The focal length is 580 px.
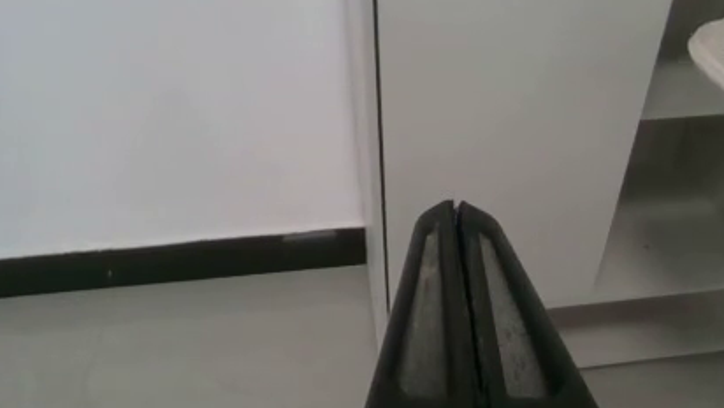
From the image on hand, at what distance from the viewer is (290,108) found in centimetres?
81.9

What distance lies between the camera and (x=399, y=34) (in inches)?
19.07

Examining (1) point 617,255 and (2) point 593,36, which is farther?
(1) point 617,255

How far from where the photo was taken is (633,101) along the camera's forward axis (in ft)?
1.791

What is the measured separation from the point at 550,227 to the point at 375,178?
21.7 cm

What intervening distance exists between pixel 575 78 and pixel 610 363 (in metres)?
0.475

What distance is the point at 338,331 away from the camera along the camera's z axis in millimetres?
857

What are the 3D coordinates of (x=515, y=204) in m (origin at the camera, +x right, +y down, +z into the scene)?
(0.165, 0.001, 0.604)

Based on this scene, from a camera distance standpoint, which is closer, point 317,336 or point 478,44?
point 478,44

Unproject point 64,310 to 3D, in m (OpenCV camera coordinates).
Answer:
(-0.460, 0.166, 0.910)

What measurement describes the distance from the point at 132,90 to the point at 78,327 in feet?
1.219

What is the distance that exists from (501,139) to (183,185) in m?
0.506

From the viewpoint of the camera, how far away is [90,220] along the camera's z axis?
0.882 meters

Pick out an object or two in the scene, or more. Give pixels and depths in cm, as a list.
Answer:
- floor (113, 398): 79.5 cm

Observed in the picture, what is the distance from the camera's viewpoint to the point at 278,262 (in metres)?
0.941

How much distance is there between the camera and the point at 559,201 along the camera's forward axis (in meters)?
0.609

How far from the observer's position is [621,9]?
49.3 centimetres

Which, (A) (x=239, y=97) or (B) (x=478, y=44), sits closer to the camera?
(B) (x=478, y=44)
